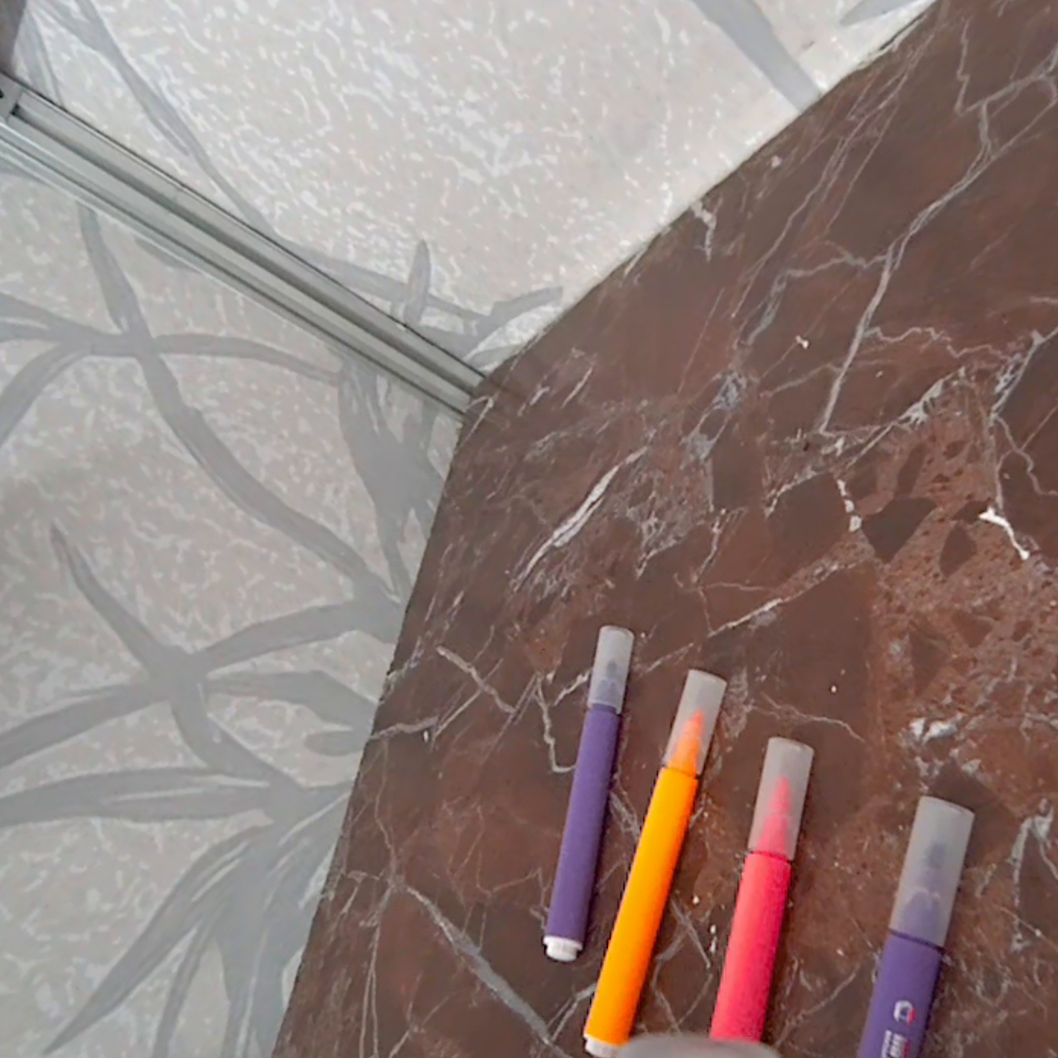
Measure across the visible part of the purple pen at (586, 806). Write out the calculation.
Real size ≈ 13.7 cm
Edges: (560, 960), (617, 626)
Size in pixels = √((617 − 560)² + (960 − 626)²) = 339 px
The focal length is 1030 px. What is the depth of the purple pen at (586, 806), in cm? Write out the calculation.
Distance = focal length × real size ÷ size in pixels = 1030 × 13.7 ÷ 339 = 41.6 cm
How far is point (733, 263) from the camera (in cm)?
53.5
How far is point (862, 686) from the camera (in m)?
0.34
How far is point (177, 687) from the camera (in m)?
0.69
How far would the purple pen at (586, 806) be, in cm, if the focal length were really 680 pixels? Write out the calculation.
Distance = focal length × real size ÷ size in pixels = 680 × 13.7 ÷ 339 = 27.5 cm
